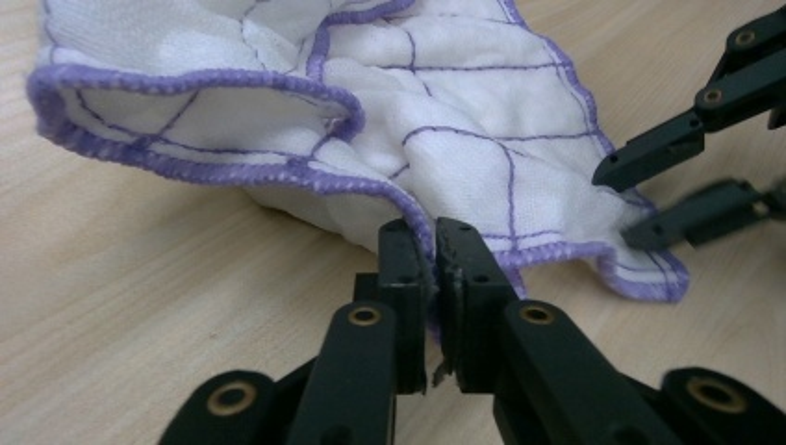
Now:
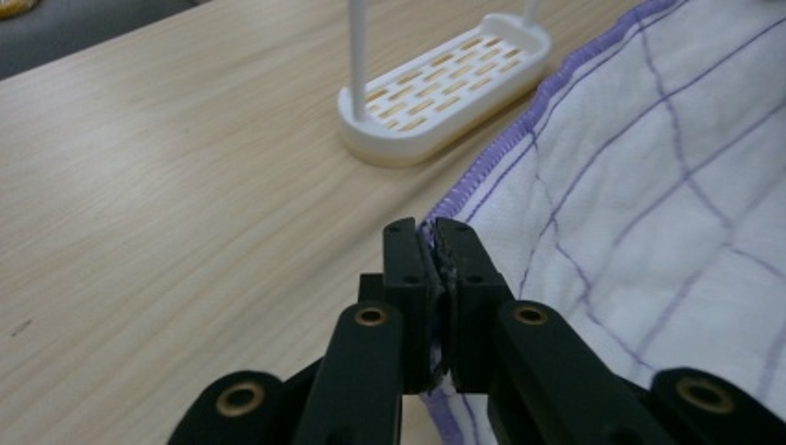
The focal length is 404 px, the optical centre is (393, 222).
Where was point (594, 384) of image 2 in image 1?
on the gripper
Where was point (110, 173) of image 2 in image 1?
out of view
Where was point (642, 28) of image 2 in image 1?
out of view
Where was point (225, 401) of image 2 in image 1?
on the gripper
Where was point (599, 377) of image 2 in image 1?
on the gripper
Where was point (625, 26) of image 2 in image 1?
out of view
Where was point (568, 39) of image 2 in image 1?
out of view
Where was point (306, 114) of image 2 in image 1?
out of view
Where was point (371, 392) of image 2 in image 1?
on the gripper
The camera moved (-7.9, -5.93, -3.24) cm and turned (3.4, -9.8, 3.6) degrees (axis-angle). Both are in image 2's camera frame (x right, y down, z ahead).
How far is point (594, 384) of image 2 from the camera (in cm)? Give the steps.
In image 1: it moves with the camera, so can't triangulate
Depth by eye ≈ 5.5 cm
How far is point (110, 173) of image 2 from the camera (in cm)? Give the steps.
In image 1: out of view, so can't triangulate
Depth by eye ≈ 23.3 cm
